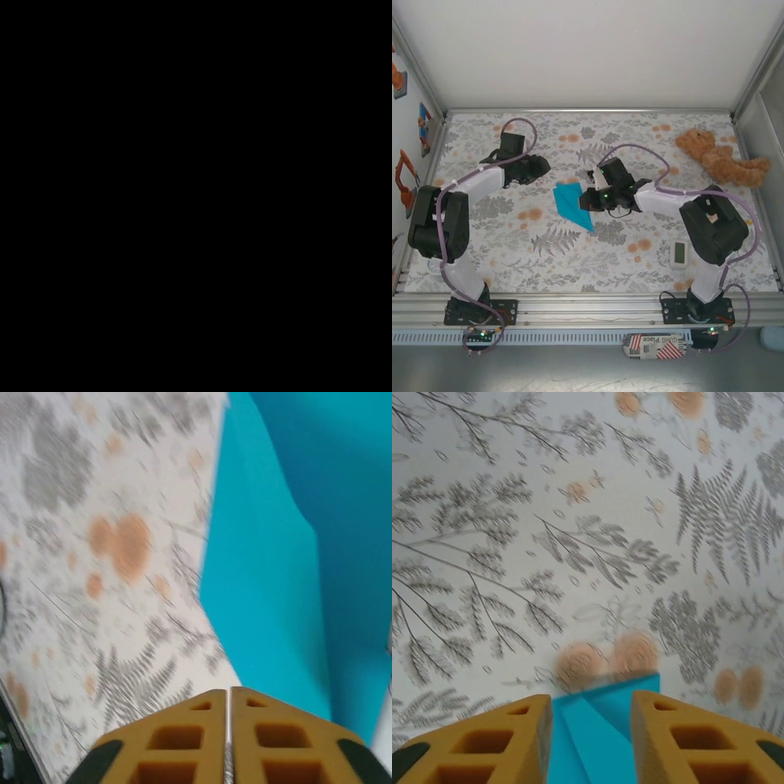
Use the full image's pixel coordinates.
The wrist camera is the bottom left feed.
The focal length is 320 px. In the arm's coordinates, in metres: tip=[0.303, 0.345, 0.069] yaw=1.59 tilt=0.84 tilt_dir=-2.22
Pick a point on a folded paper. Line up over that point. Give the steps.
Folded paper: at (324, 539)
Where the gripper would land: (313, 670)
Offset right in the picture ≈ 0.006 m
Offset up in the picture ≈ 0.054 m
Picture right, in the arm's axes = (cos(yaw), sin(yaw)) = (cos(1.59), sin(1.59)) = (-0.019, 1.000)
Picture up, in the arm's axes = (-sin(yaw), cos(yaw)) = (-1.000, -0.019)
Move = offset right × picture right + offset up × picture up = 0.006 × (-0.019, 1.000) + 0.054 × (-1.000, -0.019) = (-0.054, 0.005) m
Goal = tip + move = (0.303, 0.345) + (-0.054, 0.005) = (0.249, 0.350) m
Length of the move = √((-0.054)² + 0.005²) = 0.054 m
Lined up to begin with (within 0.02 m)? 0.054 ≥ 0.02, so no
